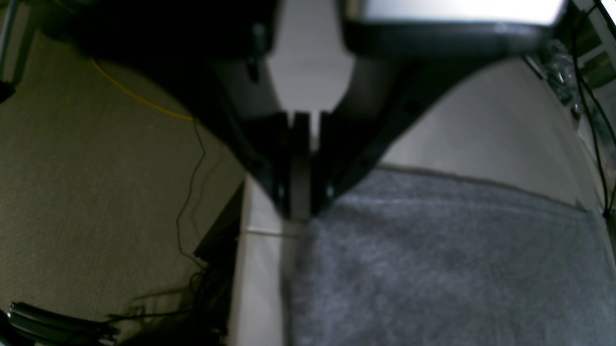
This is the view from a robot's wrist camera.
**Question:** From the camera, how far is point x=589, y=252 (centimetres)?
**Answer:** 27.9 cm.

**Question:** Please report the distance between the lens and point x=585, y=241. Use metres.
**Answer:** 0.283 m.

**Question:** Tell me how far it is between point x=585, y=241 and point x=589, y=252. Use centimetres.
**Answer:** 1.2 cm.

